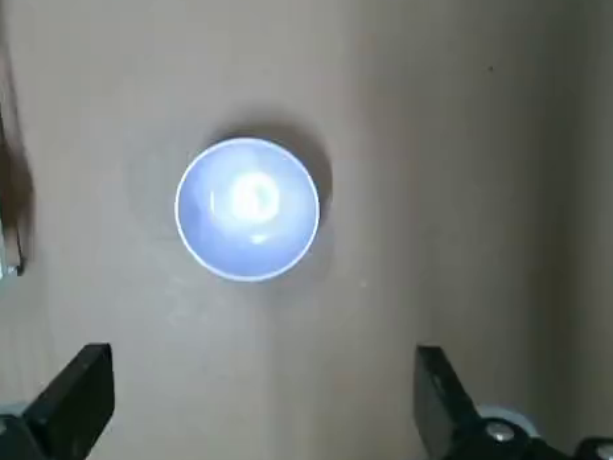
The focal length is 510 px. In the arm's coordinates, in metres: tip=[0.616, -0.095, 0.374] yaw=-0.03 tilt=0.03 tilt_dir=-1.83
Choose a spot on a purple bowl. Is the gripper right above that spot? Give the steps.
Purple bowl: at (247, 208)
Spot straight below the gripper: (294, 183)
Error right in the picture ≈ -0.048 m
Error up in the picture ≈ -0.026 m
Picture right, in the arm's axes = (cos(yaw), sin(yaw)) = (cos(-0.03), sin(-0.03)) = (1.000, -0.030)
Picture up, in the arm's axes = (-sin(yaw), cos(yaw)) = (0.030, 1.000)
Move = error right × picture right + error up × picture up = -0.048 × (1.000, -0.030) + (-0.026) × (0.030, 1.000) = (-0.049, -0.025) m
New position = tip + move = (0.616, -0.095) + (-0.049, -0.025) = (0.567, -0.120) m
Distance to move = √((-0.049)² + (-0.025)²) = 0.055 m
Lined up (within 0.02 m)? 0.055 ≥ 0.02, so no
